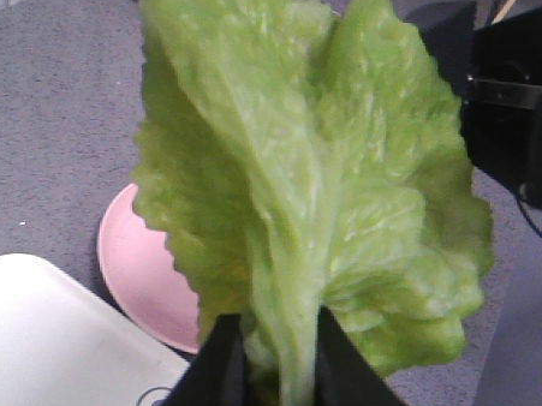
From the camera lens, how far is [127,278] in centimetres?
47.3

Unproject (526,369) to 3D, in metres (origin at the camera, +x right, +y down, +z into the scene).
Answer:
(0.493, 0.321, 1.157)

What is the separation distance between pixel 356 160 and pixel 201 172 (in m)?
0.030

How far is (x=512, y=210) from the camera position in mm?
734

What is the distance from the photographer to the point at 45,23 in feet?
2.266

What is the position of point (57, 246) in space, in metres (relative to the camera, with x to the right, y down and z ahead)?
(-0.177, 0.036, 0.492)

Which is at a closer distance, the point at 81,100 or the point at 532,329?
the point at 81,100

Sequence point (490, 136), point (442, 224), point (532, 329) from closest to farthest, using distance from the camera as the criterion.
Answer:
1. point (442, 224)
2. point (490, 136)
3. point (532, 329)

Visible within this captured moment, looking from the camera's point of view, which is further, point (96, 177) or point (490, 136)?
point (96, 177)

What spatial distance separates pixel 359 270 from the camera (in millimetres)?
110

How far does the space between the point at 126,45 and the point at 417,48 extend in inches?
24.93

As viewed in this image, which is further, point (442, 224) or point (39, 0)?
point (39, 0)

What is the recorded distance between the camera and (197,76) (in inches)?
4.16

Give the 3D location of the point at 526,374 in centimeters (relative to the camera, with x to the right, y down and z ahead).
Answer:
(49.6, 33.3, 116.5)

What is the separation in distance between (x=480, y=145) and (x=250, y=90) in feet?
0.465

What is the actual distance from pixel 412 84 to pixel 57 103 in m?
0.544

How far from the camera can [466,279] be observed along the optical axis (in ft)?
0.429

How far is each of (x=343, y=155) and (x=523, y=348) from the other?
1.157 m

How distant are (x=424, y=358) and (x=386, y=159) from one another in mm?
44

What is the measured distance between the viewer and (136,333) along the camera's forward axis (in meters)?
0.449

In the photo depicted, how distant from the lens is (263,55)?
0.112 m

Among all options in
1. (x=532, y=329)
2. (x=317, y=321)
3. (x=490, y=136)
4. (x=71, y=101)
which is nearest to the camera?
(x=317, y=321)

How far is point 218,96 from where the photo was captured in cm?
10.4
